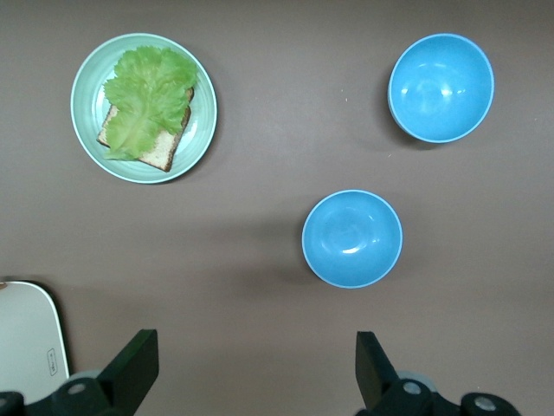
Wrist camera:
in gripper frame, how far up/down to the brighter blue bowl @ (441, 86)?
Move the gripper 8.2 inches up.

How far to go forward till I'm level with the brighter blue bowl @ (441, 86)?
12.4 inches along the approach axis.

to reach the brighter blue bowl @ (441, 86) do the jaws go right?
Yep.

